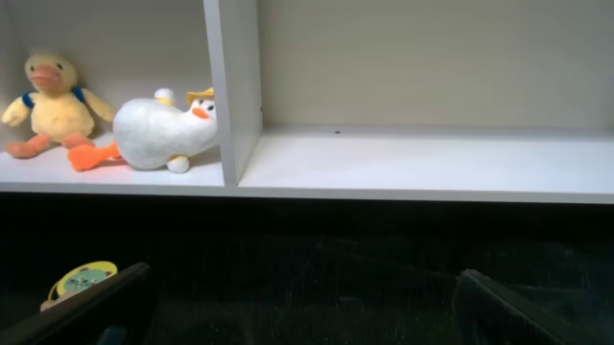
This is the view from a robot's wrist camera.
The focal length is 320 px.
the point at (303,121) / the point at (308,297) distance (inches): 10
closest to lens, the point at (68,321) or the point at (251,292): point at (68,321)
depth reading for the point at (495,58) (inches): 17
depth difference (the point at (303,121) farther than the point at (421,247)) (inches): 4
